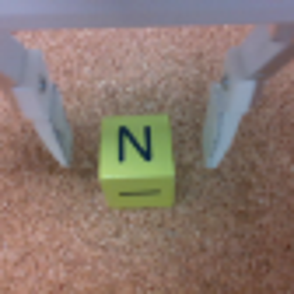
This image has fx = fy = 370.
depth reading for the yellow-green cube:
165 mm
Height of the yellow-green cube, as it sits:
37 mm
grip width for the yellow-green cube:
33 mm
